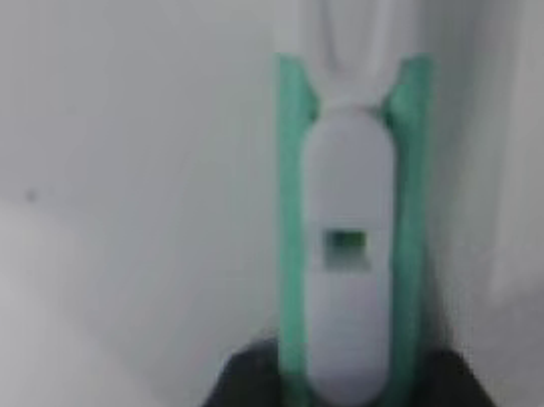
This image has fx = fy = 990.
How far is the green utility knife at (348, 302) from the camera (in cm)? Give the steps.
Real span ≈ 1.5 cm
Endpoints: (281, 302), (420, 302)
Apparent span = 420 - 281 = 139 px
Depth = focal length × real span / apparent span = 990 × 1.5 / 139 = 10.7 cm
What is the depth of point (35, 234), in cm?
11.6
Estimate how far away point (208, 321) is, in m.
0.119
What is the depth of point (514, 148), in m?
0.111
